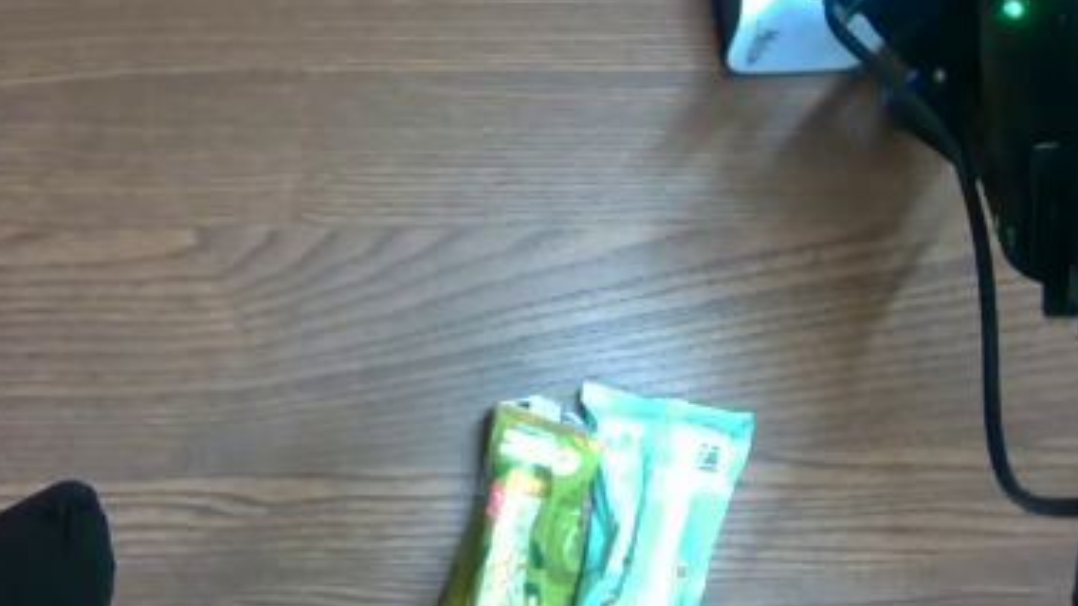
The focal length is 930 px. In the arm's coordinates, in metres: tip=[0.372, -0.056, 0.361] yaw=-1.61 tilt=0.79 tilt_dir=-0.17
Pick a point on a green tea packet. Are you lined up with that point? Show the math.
Green tea packet: pixel (507, 604)
Where the gripper would land if lowered straight down: (473, 525)
Offset right in the image ≈ 0.015 m
Offset up in the image ≈ -0.031 m
Image right, in the arm's axes = (cos(yaw), sin(yaw)) = (cos(-1.61), sin(-1.61)) = (-0.039, -0.999)
Image up, in the arm's axes = (-sin(yaw), cos(yaw)) = (0.999, -0.039)
Move = offset right × image right + offset up × image up = 0.015 × (-0.039, -0.999) + (-0.031) × (0.999, -0.039) = (-0.032, -0.014) m
New position = tip + move = (0.372, -0.056) + (-0.032, -0.014) = (0.340, -0.070) m
Distance to move = √((-0.032)² + (-0.014)²) = 0.035 m
Lined up (within 0.02 m)? 0.035 ≥ 0.02, so no
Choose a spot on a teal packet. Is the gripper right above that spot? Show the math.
Teal packet: pixel (672, 445)
Where the gripper would land if lowered straight down: (473, 525)
Offset right in the image ≈ 0.094 m
Offset up in the image ≈ 0.039 m
Image right, in the arm's axes = (cos(yaw), sin(yaw)) = (cos(-1.61), sin(-1.61)) = (-0.039, -0.999)
Image up, in the arm's axes = (-sin(yaw), cos(yaw)) = (0.999, -0.039)
Move = offset right × image right + offset up × image up = 0.094 × (-0.039, -0.999) + 0.039 × (0.999, -0.039) = (0.035, -0.095) m
New position = tip + move = (0.372, -0.056) + (0.035, -0.095) = (0.407, -0.151) m
Distance to move = √(0.035² + (-0.095)²) = 0.101 m
Lined up (within 0.02 m)? 0.101 ≥ 0.02, so no
